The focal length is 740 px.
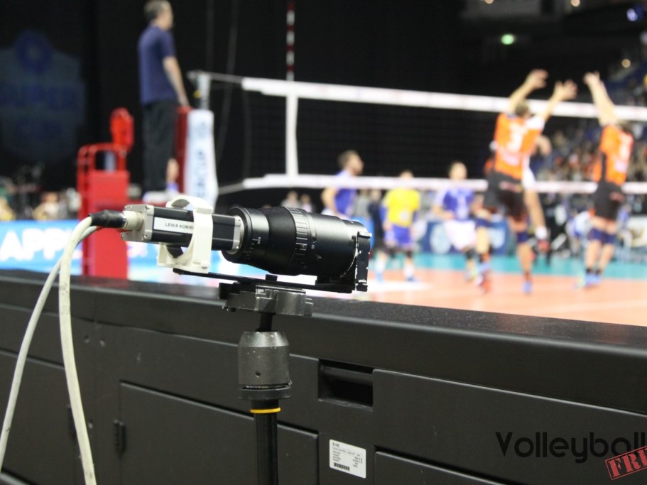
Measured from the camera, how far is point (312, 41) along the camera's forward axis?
1578 centimetres

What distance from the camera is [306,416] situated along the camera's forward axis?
126 cm

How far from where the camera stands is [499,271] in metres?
10.3

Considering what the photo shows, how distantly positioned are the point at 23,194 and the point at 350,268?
13.2 meters

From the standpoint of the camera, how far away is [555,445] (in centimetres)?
91

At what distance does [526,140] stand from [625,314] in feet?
8.52

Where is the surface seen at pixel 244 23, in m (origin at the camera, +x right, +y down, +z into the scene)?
(-1.62, -4.50, 15.14)

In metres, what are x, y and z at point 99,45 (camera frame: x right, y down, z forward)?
(-4.15, -3.66, 13.73)

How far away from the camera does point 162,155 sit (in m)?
5.93

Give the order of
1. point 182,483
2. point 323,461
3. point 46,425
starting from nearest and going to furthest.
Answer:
point 323,461
point 182,483
point 46,425

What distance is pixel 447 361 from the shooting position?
3.38 ft

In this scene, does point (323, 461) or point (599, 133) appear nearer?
point (323, 461)

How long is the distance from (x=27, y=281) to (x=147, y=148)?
426 centimetres

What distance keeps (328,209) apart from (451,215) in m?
2.57

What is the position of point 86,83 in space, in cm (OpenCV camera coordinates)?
(-453, -304, 1413)

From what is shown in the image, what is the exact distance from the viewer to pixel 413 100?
10.3 m

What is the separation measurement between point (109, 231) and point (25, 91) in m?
10.2

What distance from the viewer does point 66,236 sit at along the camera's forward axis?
26.2 feet

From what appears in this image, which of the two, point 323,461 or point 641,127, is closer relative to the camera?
point 323,461

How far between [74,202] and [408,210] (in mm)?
6545

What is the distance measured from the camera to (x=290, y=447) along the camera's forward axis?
1.29 meters

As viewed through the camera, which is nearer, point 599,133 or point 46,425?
point 46,425

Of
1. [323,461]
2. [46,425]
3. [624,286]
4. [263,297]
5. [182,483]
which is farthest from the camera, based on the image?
[624,286]
